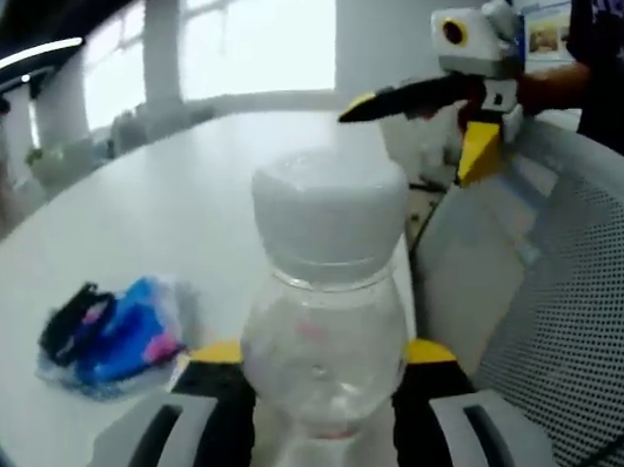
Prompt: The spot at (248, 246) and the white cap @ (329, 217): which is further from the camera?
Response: The spot at (248, 246).

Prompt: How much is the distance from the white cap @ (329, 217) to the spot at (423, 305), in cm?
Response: 23.1 cm.

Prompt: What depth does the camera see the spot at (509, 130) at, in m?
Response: 0.116 m.

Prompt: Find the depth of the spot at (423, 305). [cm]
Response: 23.4 cm.

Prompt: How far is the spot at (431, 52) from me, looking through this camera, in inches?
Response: 64.0 in.

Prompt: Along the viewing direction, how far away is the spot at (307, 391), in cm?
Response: 6.4 cm.

